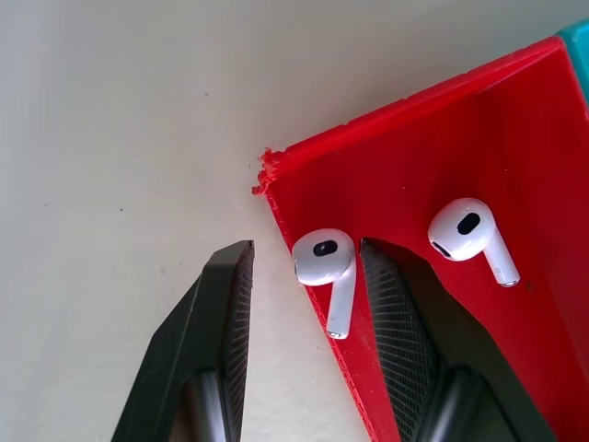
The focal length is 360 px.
depth reading for the earbud near (327, 268) (cm): 8.4
estimated depth of the point at (271, 76) (cm): 11.5
the point at (411, 219) vs the point at (388, 358) depth delta (cm): 2.7
lens-to-point at (481, 158) distance (cm): 11.0
sensor-to-point at (44, 201) distance (cm): 11.6
camera depth of the point at (318, 90) (cm): 11.5
Euclidean distance the earbud near (327, 268) to the point at (411, 219) (cm): 4.3
estimated depth of the point at (344, 56) (cm): 11.5
